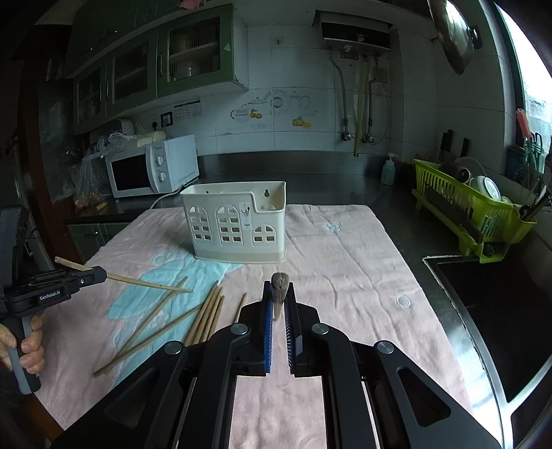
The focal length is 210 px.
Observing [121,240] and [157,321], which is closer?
[157,321]

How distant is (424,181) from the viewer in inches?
23.86

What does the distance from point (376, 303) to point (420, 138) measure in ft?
3.279

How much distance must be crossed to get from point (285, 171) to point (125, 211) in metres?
0.852

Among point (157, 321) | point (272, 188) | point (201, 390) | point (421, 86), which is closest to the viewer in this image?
point (201, 390)

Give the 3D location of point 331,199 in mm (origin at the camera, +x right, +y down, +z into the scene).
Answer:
(208, -133, 756)

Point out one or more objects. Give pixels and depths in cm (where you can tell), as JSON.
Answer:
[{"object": "white microwave", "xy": [153, 169], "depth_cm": 81.5}, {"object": "green dish rack", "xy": [462, 211]}, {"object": "dark sink", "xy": [490, 310]}, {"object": "pink towel", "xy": [344, 262], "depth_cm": 39.9}, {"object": "soap bottle", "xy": [388, 169], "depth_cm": 91.6}]

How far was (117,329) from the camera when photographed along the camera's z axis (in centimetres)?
25.5

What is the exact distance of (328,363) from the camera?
62 millimetres

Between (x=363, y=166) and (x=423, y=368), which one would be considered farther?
(x=363, y=166)

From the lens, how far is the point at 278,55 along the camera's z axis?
2.716 feet

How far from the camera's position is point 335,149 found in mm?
1071

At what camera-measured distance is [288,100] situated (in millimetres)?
964

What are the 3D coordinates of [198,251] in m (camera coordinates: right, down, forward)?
(-0.159, 0.035, 0.424)

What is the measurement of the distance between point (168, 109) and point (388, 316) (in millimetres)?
1395

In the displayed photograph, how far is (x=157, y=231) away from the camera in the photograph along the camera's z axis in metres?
0.545

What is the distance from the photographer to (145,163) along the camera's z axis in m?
0.812

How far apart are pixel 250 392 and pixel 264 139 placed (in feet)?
3.717
